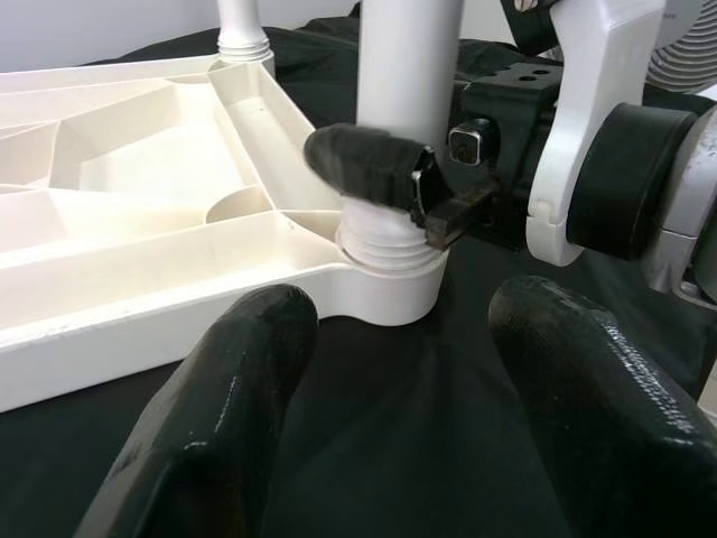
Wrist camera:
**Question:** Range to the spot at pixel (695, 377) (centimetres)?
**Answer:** 22 centimetres.

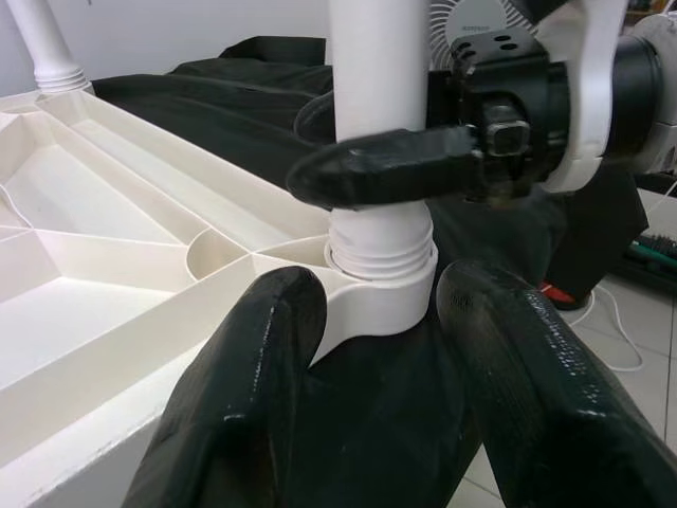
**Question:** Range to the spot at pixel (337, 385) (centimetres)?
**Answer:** 20 centimetres.

